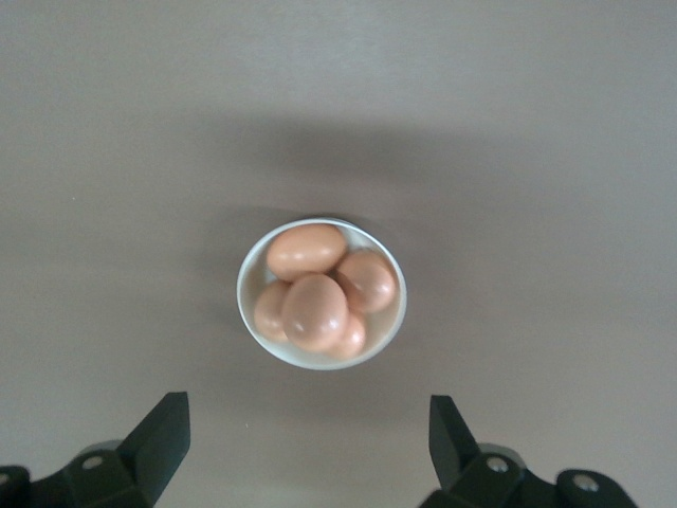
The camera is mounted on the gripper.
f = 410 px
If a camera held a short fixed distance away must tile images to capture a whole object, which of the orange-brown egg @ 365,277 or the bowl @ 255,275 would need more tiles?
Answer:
the bowl
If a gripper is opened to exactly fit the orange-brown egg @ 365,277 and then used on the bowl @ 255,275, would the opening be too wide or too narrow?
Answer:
too narrow
